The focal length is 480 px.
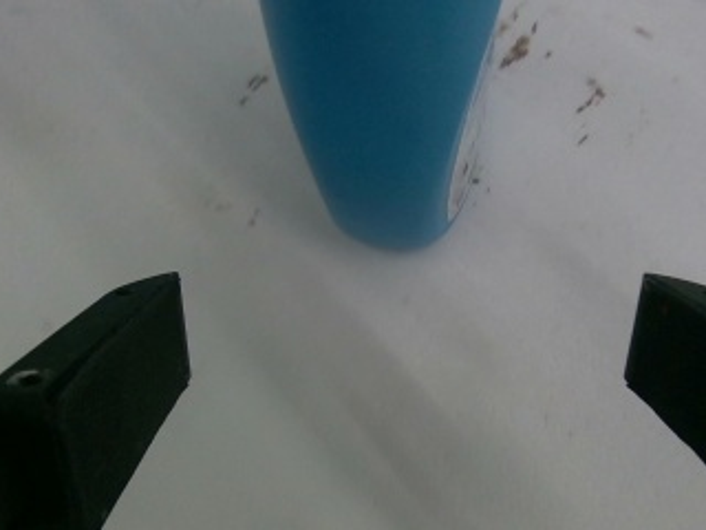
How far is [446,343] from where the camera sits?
0.524 ft

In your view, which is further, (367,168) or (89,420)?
(367,168)

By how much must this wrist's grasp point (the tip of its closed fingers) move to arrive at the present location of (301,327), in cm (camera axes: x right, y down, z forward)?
(-2.9, 1.6, 5.6)

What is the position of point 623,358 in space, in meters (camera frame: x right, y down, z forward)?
(0.086, 0.030, 0.151)

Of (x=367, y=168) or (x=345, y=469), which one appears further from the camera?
(x=345, y=469)

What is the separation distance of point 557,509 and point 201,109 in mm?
192

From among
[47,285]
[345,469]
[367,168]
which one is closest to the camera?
[367,168]

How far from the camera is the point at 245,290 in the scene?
174 mm

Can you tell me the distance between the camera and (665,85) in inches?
6.80

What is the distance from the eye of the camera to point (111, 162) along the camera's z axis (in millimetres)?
196

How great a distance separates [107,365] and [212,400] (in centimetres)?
10.3

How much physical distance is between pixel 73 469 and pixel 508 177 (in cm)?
15.5

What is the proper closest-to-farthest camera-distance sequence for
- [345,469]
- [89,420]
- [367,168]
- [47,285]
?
[89,420], [367,168], [345,469], [47,285]

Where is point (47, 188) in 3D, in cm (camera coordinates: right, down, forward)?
(-12.5, -3.1, 19.7)

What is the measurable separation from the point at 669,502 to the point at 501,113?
138 mm

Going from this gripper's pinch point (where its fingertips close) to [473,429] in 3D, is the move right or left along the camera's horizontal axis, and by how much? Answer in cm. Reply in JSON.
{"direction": "right", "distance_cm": 2.8}

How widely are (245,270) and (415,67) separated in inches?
4.30

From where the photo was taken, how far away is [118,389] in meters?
0.071

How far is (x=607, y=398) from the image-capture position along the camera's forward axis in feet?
0.488

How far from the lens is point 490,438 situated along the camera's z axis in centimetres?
15.0

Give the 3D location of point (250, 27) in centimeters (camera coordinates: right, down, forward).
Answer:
(-4.4, -10.1, 20.5)

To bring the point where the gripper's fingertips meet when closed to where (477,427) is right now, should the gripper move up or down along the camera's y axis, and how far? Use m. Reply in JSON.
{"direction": "down", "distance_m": 0.045}

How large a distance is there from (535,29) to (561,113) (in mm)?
38

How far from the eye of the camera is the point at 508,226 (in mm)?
167

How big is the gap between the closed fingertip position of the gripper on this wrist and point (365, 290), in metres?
0.056

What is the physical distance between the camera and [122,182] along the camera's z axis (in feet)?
0.634

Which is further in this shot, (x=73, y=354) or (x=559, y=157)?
(x=559, y=157)
